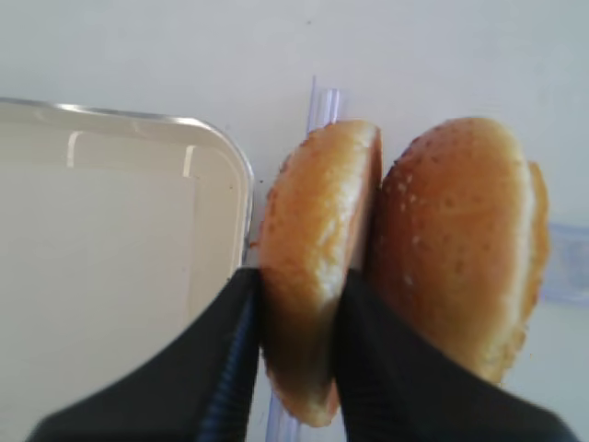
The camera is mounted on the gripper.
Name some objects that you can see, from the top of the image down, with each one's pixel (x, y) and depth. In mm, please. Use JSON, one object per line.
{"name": "clear plastic strip", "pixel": [326, 105], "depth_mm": 202}
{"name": "beige metal tray", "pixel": [118, 229], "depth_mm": 218}

